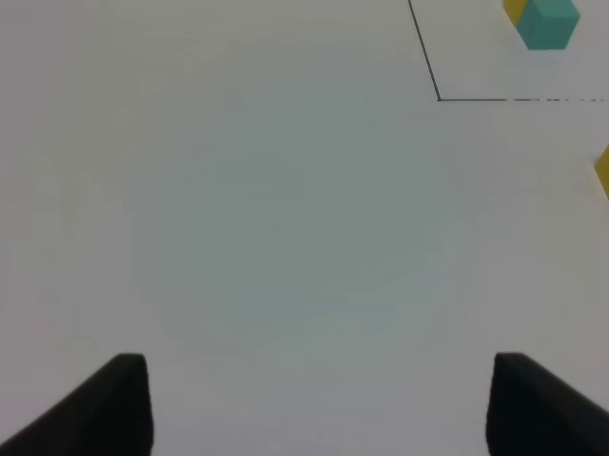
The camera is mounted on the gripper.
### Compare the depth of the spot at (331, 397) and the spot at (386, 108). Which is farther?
The spot at (386, 108)

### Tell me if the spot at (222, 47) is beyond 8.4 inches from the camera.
Yes

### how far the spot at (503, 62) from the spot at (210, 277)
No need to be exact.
Roughly 13 inches

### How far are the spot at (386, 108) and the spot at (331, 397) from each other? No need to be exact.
Roughly 10 inches

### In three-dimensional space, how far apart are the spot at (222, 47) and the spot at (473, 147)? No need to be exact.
Roughly 9 inches

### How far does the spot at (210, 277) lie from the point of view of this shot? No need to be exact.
Roughly 14 inches

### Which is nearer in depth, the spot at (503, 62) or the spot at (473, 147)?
The spot at (473, 147)

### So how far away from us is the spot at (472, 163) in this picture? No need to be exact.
Roughly 17 inches

